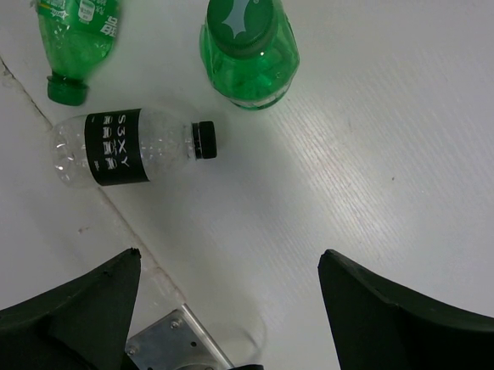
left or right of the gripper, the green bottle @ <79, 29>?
left
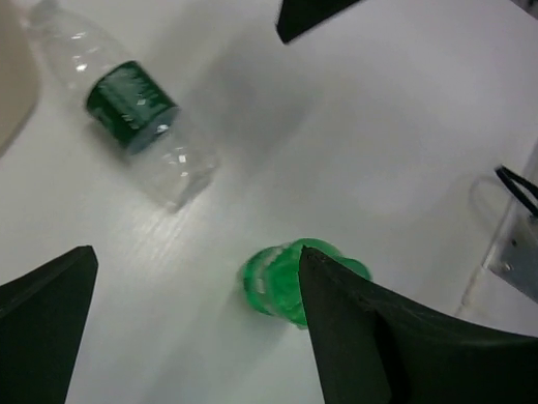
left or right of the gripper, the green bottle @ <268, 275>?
right
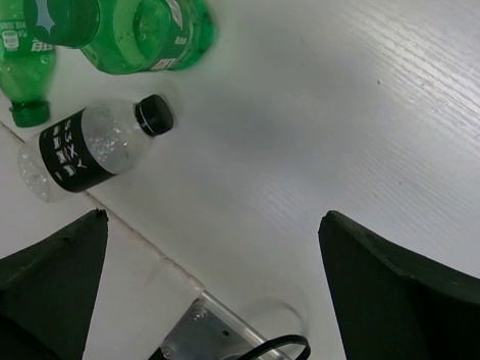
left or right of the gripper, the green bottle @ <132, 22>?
left
